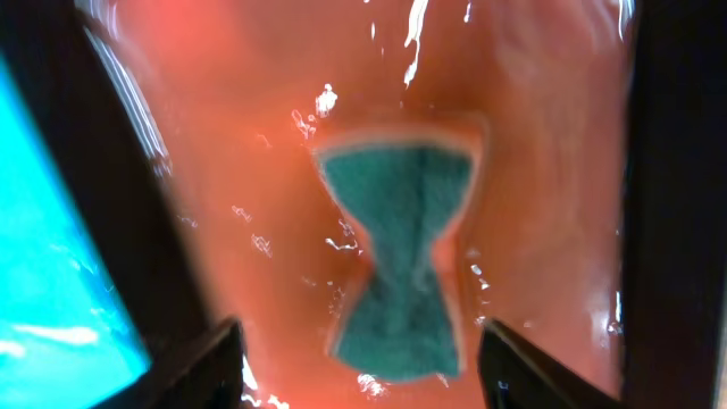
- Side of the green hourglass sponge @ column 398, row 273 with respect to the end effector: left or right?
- For the green hourglass sponge @ column 398, row 273, it's right.
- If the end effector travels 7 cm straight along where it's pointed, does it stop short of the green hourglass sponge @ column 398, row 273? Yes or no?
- No
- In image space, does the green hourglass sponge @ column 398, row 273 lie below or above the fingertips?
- In the 2D image, the green hourglass sponge @ column 398, row 273 is above the fingertips.
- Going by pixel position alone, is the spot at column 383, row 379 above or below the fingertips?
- The spot at column 383, row 379 appears below the fingertips in the photo.
